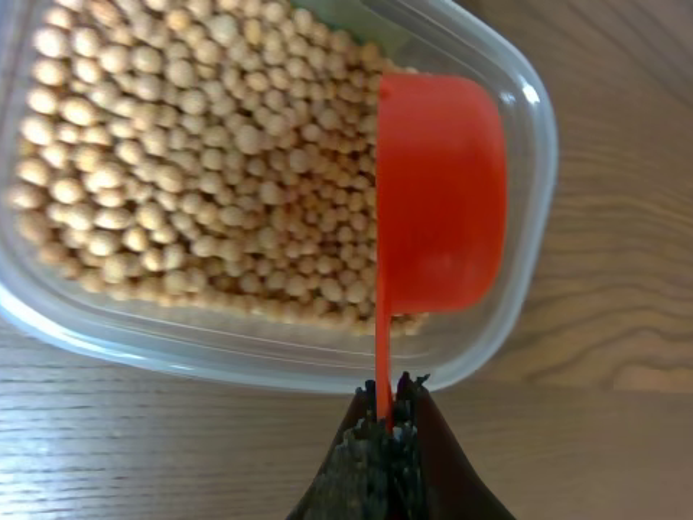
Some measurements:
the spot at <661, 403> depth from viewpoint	13.0in
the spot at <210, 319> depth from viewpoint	5.2in
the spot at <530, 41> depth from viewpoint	9.5in
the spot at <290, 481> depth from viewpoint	8.5in
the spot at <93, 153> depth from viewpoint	4.6in
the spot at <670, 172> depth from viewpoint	12.0in
